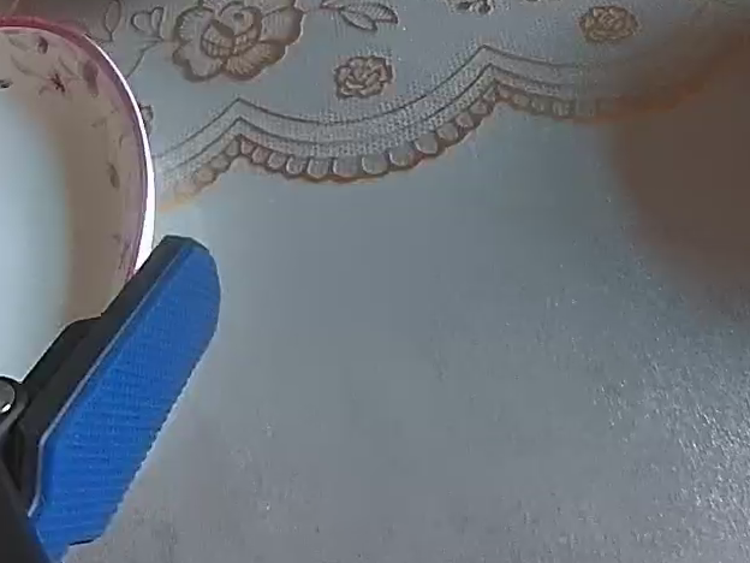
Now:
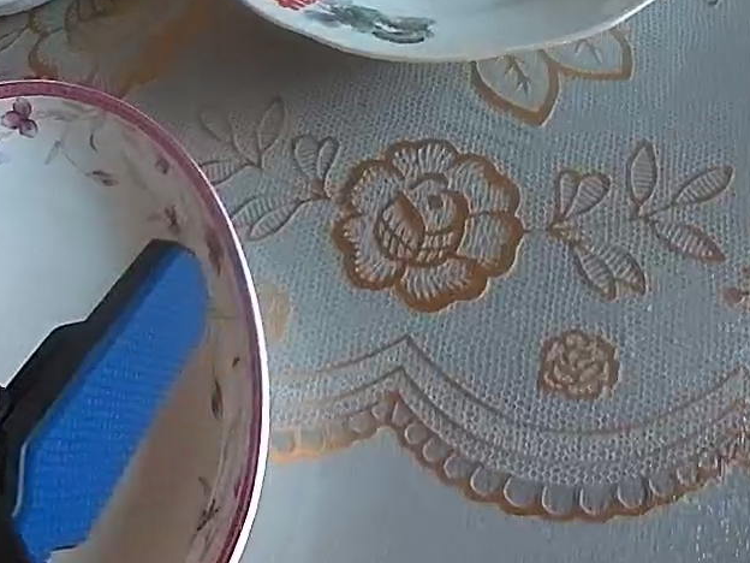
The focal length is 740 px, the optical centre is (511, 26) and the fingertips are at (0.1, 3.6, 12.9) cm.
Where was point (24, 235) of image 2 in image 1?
out of view
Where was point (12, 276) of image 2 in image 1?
out of view
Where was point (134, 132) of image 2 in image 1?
[17, 34]
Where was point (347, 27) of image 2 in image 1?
out of view
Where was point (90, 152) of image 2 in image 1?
out of view
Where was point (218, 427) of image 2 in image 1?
[119, 194]
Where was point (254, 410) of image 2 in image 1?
[143, 178]
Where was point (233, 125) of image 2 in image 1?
[87, 24]
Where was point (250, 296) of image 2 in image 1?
[129, 96]
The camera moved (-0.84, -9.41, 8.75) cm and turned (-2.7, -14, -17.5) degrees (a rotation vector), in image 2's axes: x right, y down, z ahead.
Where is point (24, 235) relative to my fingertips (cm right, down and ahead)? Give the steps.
Match in image 1: out of view, so can't triangulate
Depth by eye ~ 19.9 cm
Right of the camera ~ -16.1 cm
Down from the camera ~ 6.9 cm
Offset = (right, down, depth) - fingertips = (-16.1, 6.9, 19.9) - (0.1, 3.6, 12.9) = (-16.2, 3.3, 7.0) cm
Between the fingers? no
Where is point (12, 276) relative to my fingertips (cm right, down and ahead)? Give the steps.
Match in image 1: out of view, so can't triangulate
Depth by eye ~ 19.0 cm
Right of the camera ~ -16.2 cm
Down from the camera ~ 8.1 cm
Offset = (right, down, depth) - fingertips = (-16.2, 8.1, 19.0) - (0.1, 3.6, 12.9) = (-16.3, 4.5, 6.1) cm
Between the fingers? no
